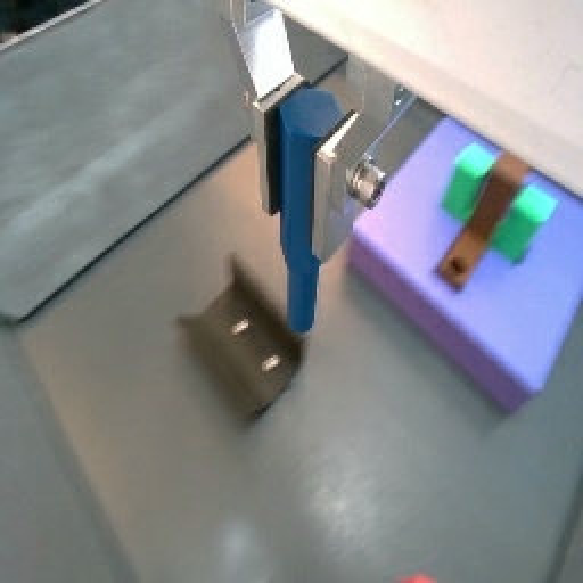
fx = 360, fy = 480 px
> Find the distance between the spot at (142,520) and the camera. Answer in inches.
13 inches
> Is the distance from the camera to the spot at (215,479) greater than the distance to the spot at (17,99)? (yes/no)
no
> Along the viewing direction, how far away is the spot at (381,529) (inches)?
13 inches
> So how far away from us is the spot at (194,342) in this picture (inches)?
15 inches
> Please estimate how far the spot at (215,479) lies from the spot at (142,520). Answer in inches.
3 inches
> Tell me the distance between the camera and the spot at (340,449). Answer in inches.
15 inches
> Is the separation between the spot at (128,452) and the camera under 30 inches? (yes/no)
yes
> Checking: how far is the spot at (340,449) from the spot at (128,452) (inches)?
9 inches
